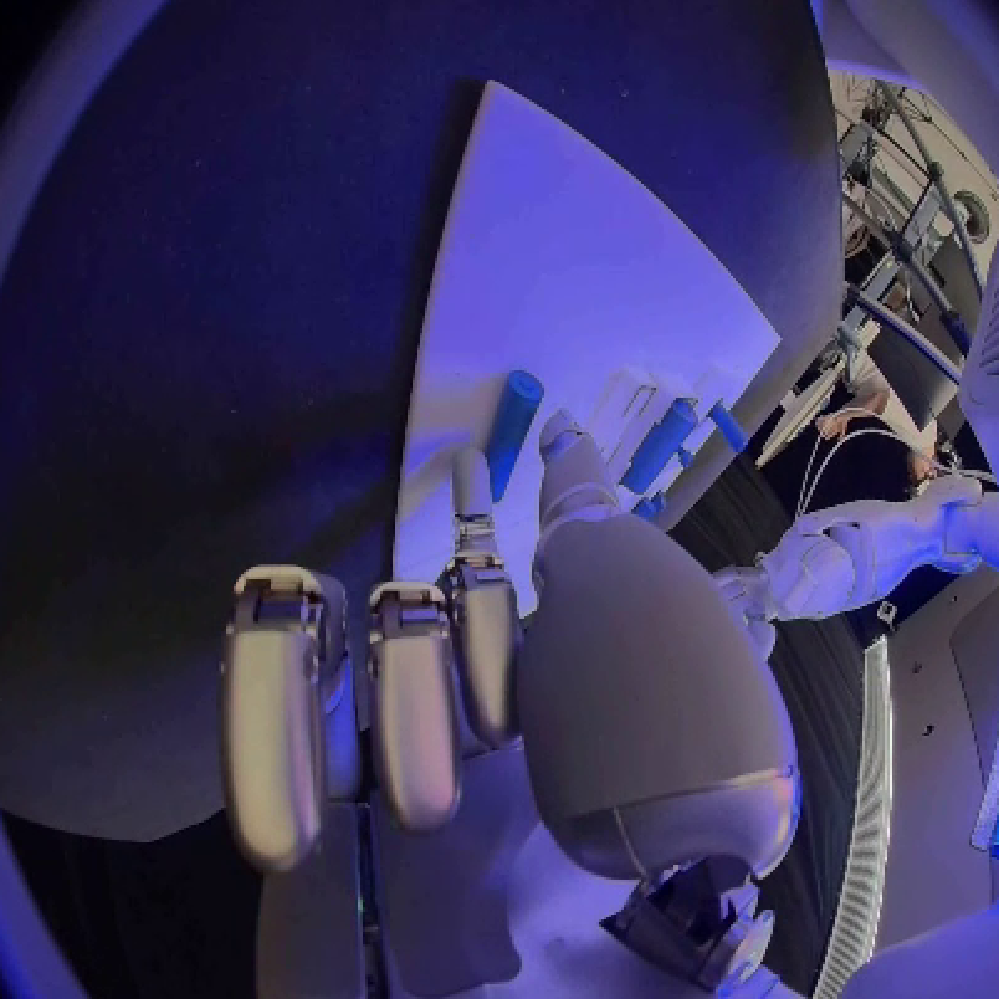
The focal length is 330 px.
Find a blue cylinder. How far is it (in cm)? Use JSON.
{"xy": [662, 441], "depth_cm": 20.2}
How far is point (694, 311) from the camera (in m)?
0.166
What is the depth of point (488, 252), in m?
0.082
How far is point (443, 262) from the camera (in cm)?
7.6
